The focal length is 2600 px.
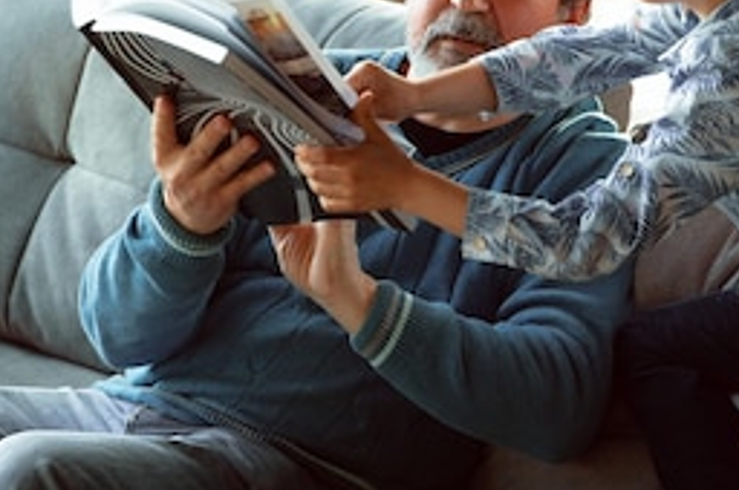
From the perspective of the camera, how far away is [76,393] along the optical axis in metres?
2.75

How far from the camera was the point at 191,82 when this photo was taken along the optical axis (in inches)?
90.0

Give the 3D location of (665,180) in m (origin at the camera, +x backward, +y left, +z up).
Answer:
(-2.19, -0.25, 0.05)

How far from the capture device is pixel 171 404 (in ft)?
8.64

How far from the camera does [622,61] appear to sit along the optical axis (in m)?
2.44

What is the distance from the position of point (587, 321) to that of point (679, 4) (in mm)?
330

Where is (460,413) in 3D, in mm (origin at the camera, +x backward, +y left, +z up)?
(-2411, -84, -156)

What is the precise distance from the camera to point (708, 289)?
8.27 ft

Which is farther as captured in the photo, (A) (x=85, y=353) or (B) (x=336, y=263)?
(A) (x=85, y=353)

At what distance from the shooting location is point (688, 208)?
2.22m

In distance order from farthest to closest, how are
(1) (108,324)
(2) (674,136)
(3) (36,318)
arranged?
1. (3) (36,318)
2. (1) (108,324)
3. (2) (674,136)

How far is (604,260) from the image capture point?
2222 millimetres

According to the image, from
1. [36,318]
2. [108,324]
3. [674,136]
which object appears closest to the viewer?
[674,136]

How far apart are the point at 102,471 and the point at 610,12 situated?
8.06 feet

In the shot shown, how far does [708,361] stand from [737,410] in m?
0.05

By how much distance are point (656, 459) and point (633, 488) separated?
0.24 feet

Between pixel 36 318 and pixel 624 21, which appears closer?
pixel 624 21

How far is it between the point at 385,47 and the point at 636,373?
53cm

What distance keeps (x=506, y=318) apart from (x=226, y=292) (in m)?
0.30

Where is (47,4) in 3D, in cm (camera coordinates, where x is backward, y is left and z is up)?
(-322, 40, 30)

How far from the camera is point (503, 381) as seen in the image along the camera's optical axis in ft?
7.89

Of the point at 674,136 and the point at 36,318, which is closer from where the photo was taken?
the point at 674,136

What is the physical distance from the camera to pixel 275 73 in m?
2.16
